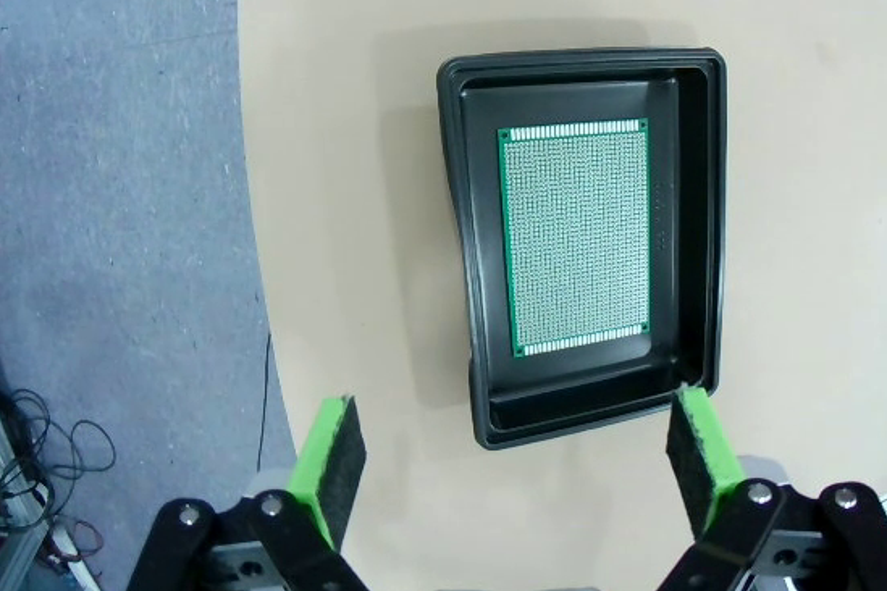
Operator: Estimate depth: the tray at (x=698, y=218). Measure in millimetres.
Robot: The range from the camera to the tray at (x=698, y=218) is 290 millimetres.
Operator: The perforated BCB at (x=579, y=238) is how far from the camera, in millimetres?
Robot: In camera coordinates, the perforated BCB at (x=579, y=238) has a depth of 296 millimetres.
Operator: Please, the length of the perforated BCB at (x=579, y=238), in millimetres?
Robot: At full length, the perforated BCB at (x=579, y=238) measures close to 119 millimetres.
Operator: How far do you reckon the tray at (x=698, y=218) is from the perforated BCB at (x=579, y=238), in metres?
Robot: Going straight from the tray at (x=698, y=218) to the perforated BCB at (x=579, y=238) covers 0.063 metres.
